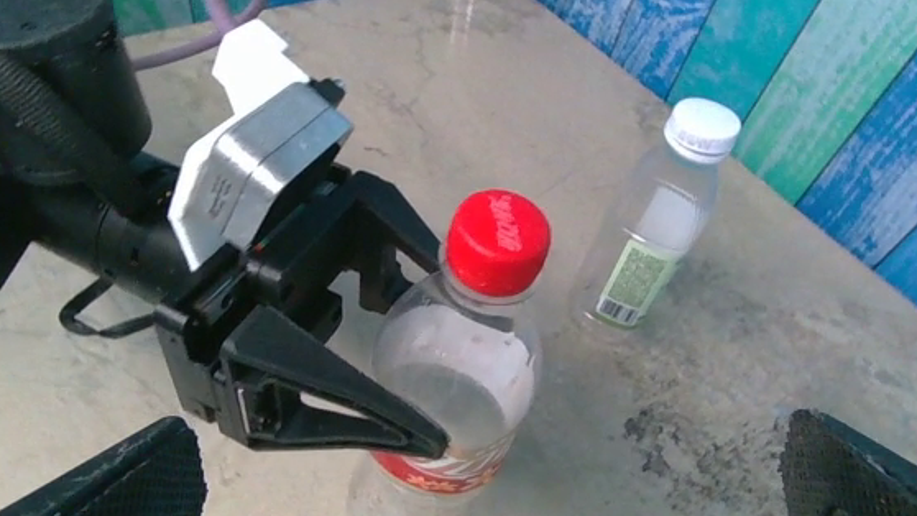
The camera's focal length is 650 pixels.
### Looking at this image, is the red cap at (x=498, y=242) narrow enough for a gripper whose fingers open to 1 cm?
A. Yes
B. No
B.

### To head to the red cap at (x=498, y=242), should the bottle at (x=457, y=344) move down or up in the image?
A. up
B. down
A.

